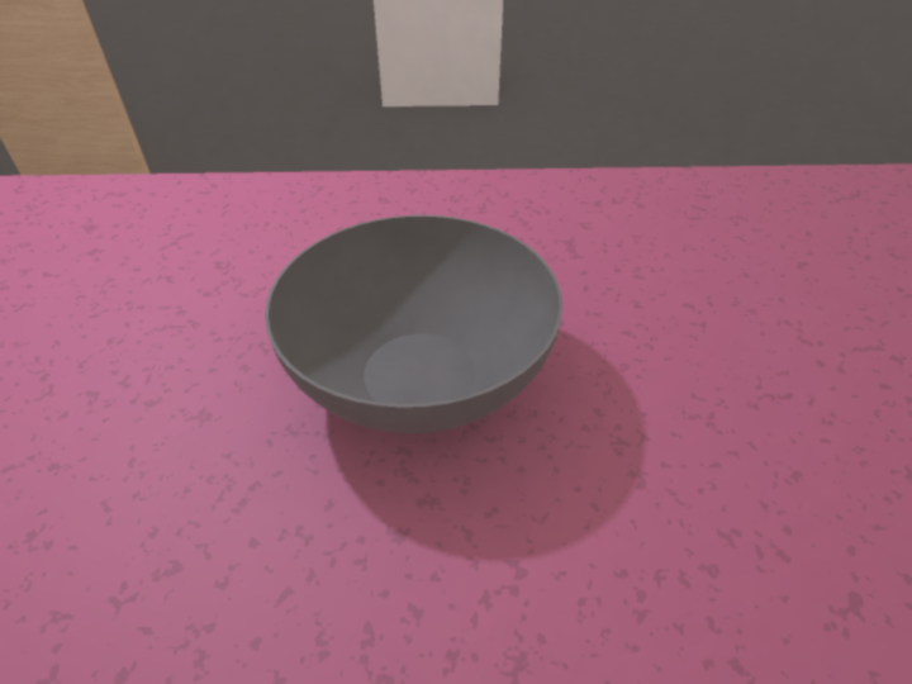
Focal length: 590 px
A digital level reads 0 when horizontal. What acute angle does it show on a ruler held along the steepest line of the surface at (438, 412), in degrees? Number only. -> 85
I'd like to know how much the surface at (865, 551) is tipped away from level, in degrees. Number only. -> 0
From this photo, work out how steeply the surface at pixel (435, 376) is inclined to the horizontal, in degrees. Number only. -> 0
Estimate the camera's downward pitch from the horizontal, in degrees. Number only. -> 44
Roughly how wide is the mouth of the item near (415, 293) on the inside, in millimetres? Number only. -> 187
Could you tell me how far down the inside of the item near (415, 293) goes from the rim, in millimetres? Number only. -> 75
